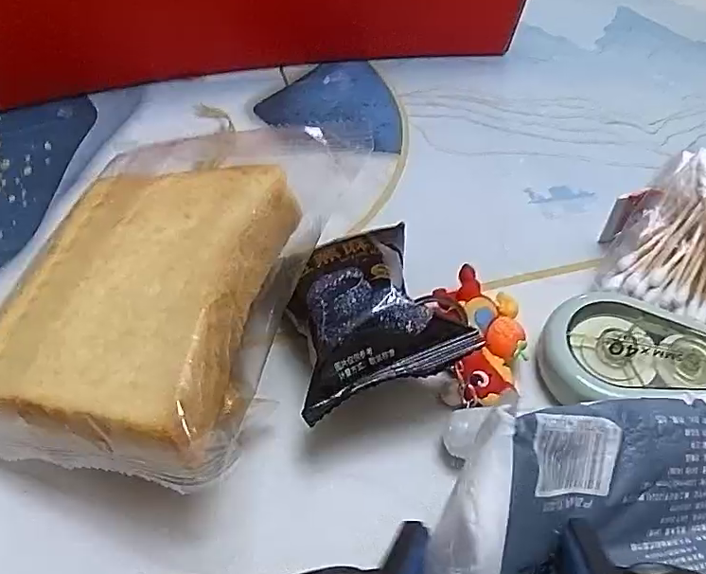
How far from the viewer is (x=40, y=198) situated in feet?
0.87

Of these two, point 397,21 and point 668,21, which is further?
point 668,21

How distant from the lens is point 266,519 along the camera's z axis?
0.19m

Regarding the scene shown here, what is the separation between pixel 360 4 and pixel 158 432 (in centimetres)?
24.3

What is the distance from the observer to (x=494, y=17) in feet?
1.19

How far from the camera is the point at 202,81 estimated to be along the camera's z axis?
0.33 meters

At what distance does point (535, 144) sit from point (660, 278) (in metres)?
0.11

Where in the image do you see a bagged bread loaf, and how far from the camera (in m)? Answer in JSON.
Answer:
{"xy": [143, 316], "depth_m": 0.190}

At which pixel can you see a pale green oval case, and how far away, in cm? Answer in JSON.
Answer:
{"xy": [644, 354], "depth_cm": 22.8}

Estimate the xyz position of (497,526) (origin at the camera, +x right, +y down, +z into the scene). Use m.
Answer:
(0.025, 0.042, 0.118)

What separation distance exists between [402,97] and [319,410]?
7.69 inches

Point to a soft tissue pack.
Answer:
(597, 496)

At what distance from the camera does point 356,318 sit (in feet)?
0.67

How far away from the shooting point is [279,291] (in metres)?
0.23

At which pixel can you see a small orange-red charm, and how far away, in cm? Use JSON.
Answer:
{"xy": [496, 349], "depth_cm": 22.8}

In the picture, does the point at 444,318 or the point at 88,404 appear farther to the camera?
the point at 444,318

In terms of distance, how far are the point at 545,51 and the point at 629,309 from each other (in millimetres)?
222

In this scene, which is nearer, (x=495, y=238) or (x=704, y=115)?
(x=495, y=238)

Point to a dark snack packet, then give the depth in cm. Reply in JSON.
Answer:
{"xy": [370, 326], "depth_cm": 20.2}

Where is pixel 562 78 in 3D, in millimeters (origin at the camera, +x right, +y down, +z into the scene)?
(116, -123, 383)

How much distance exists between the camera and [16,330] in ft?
0.63

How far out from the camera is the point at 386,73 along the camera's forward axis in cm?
35.4
